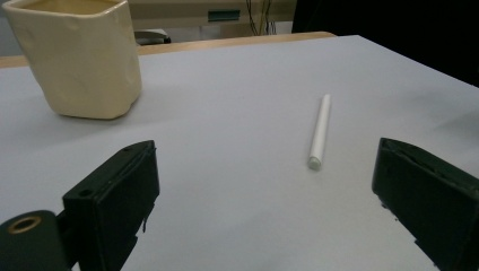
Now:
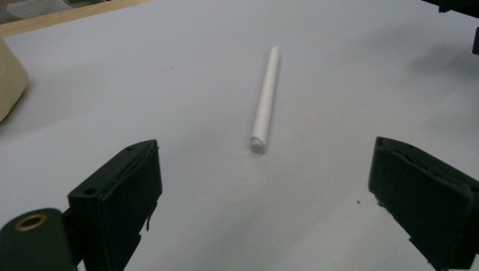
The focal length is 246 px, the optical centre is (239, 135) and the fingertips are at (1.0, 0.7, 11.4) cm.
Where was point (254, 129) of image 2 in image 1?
[312, 151]
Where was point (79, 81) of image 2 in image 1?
[175, 96]
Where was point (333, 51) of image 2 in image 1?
[376, 104]
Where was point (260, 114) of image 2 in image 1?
[316, 141]
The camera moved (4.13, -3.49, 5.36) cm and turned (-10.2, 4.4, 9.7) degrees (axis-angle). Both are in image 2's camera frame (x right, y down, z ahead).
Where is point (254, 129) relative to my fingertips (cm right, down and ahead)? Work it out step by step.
Same point in image 1: (312, 151)
Lens distortion: small
With the camera's turn undone = (312, 151) rotated by (10.2, -4.4, -9.7) degrees = (290, 97)
Parallax in x = 290 − 254 = 36 px
Pixels from centre = 290 − 239 = 51 px
Depth = (focal length × move right − pixels from centre × move ahead) / parallax = (246 × 4.13 − 51 × 5.36) / 36 = (1015.98 − 273.36) / 36 = 742.62 / 36 = 20.6 cm
Right of the camera = (x − centre x) × depth / focal length = (254 − 239) × 20.6 / 246 = 1.3 cm
Down from the camera = (y − centre y) × depth / focal length = (129 − 135) × 20.6 / 246 = -0.5 cm
From the fingertips = (right, down, depth) − fingertips = (1.3, -0.5, 20.6) − (1.0, 0.7, 11.4) = (0.3, -1.2, 9.2) cm
Would closing now pinch that exact spot? no
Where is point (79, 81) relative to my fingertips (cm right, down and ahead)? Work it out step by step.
Same point in image 1: (175, 96)
Lens distortion: small
With the camera's turn undone = (175, 96) rotated by (10.2, -4.4, -9.7) degrees = (141, 62)
Parallax in x = 141 − 79 = 62 px
Pixels from centre = 141 − 239 = -98 px
Depth = (focal length × move right − pixels from centre × move ahead) / parallax = (246 × 4.13 − (-98) × 5.36) / 62 = (1015.98 − (-525.28)) / 62 = 1541.26 / 62 = 24.9 cm
Right of the camera ≈ -16.4 cm
Down from the camera ≈ -5.5 cm
From the fingertips = (right, down, depth) − fingertips = (-16.4, -5.5, 24.9) − (1.0, 0.7, 11.4) = (-17.4, -6.2, 13.5) cm
Would closing now pinch that exact spot? no
